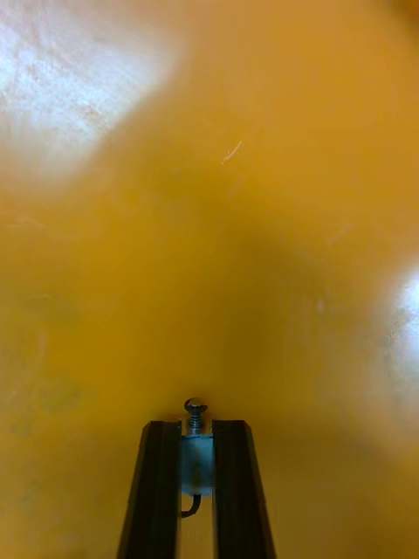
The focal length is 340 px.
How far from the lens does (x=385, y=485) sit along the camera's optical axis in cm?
11.9

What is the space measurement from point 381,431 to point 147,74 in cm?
13.0

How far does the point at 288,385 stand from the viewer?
107mm

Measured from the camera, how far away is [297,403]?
10.9 cm

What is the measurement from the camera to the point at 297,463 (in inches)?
4.47

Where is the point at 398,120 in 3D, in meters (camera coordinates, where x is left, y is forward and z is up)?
(-0.054, 0.092, 0.041)

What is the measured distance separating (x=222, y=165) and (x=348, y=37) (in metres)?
0.045

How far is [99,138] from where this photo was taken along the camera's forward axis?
0.087 metres

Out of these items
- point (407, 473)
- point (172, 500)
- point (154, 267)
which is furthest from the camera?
point (407, 473)

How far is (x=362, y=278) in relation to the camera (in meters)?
0.102

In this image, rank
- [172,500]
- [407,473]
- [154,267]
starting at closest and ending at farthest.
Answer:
[172,500], [154,267], [407,473]

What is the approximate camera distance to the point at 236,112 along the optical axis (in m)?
0.088

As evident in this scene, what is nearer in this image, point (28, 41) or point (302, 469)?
point (28, 41)

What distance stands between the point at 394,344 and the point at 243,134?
79mm

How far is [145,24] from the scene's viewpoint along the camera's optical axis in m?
0.082

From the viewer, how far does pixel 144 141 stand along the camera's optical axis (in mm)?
88

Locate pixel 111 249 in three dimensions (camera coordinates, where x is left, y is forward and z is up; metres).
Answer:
(0.024, 0.093, 0.006)

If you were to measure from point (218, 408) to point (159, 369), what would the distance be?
2.3 cm

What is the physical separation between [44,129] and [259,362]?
8.7 cm

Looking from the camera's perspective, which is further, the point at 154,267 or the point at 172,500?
the point at 154,267

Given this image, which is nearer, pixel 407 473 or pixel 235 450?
pixel 235 450

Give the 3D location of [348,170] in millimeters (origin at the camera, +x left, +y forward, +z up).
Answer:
(-41, 94, 28)

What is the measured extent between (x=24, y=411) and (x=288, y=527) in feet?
0.322
